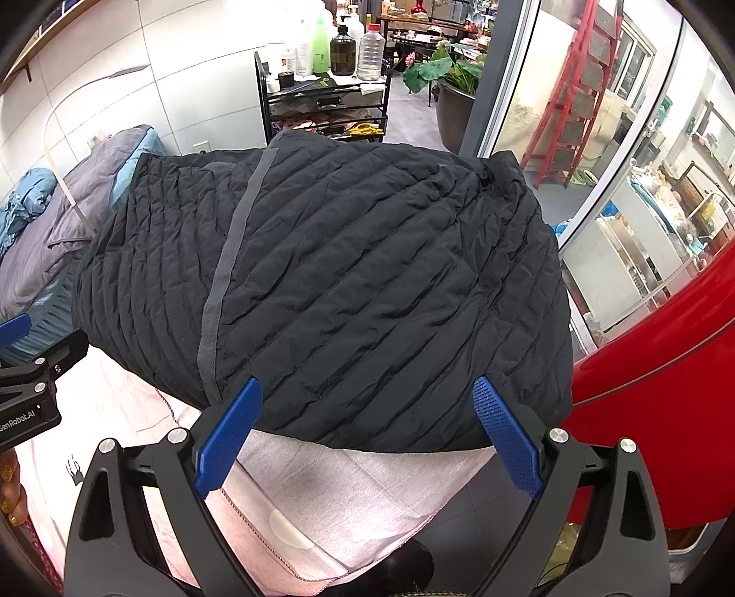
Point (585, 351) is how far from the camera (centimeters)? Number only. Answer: 101.2
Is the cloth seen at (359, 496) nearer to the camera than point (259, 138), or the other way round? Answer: cloth seen at (359, 496)
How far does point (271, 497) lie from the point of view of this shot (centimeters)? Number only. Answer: 28.9
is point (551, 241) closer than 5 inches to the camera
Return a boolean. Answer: false
